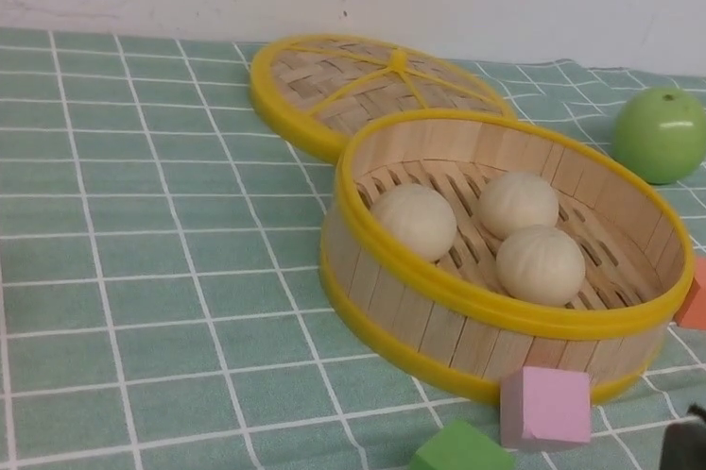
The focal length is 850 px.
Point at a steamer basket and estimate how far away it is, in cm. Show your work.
Pixel: (433, 316)
Edge pixels: (335, 190), (666, 332)
Span in the image = sqrt((666 - 335)^2 + (332 - 190)^2) = 360 px
Actual span: about 19.6 cm
Depth = focal length * actual span / span in the image = 850 * 19.6 / 360 = 46.3 cm
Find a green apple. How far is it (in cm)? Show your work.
Pixel: (660, 132)
Edge pixels: (624, 107), (701, 161)
Span in the image = sqrt((701 - 624)^2 + (161 - 107)^2) = 94 px
Actual span: about 7.8 cm
Depth = focal length * actual span / span in the image = 850 * 7.8 / 94 = 70.5 cm
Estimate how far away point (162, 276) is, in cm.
46.5
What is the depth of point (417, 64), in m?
0.712
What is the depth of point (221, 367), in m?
0.423
